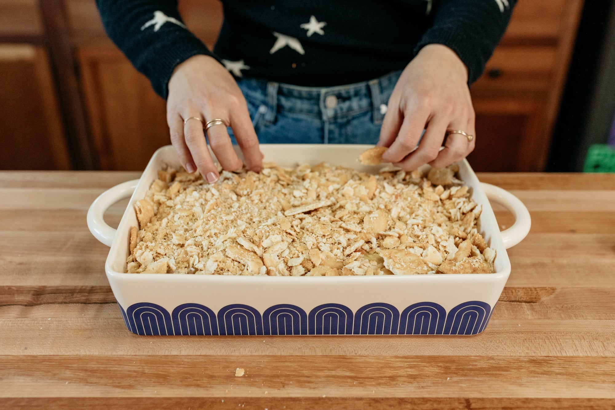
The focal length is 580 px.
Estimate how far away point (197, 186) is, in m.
0.549
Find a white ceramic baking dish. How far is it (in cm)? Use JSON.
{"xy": [305, 292], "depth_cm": 41.1}
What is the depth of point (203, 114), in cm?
51.7
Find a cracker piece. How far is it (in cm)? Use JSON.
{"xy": [404, 262], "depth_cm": 44.5}
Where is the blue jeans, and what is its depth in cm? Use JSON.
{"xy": [317, 111], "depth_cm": 69.0}
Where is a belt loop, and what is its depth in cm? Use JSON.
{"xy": [375, 100], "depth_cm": 69.1}
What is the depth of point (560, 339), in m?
0.445
